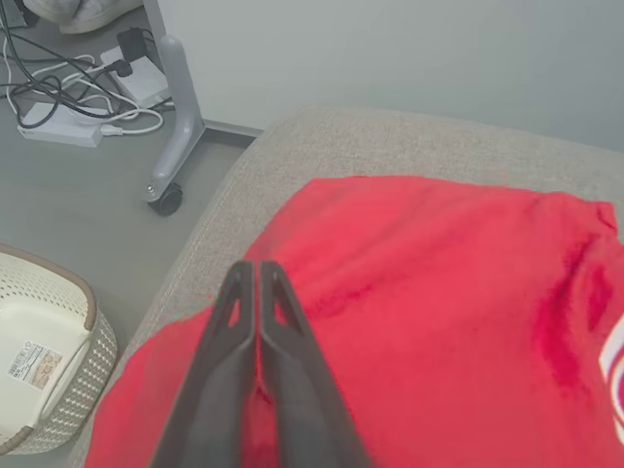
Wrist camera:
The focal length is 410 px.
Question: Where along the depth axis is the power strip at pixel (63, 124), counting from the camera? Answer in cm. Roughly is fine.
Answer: 84cm

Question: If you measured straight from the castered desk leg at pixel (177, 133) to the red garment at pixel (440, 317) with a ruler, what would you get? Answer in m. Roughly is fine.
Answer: 0.66m

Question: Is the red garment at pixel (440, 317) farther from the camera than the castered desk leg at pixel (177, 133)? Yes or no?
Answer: No

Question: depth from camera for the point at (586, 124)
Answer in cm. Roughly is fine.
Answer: 56cm

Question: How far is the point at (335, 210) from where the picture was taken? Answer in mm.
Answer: 222mm

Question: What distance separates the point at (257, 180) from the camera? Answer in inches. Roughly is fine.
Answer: 12in

